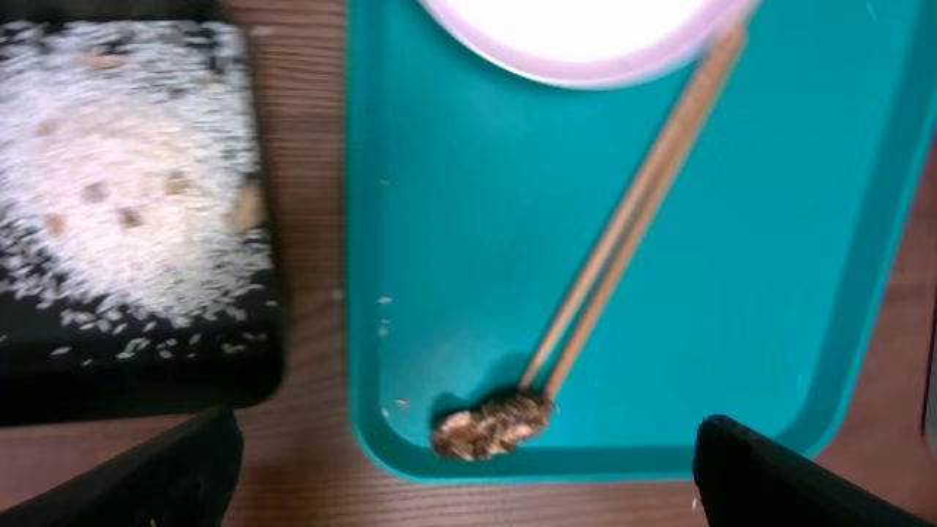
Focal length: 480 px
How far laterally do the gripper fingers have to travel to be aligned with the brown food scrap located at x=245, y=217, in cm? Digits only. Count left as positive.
11
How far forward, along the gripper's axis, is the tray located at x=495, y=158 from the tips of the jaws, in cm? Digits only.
17
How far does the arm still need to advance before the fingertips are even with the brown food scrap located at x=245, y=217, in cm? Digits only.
15
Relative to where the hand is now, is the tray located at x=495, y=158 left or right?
right
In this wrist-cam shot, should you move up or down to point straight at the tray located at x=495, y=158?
up
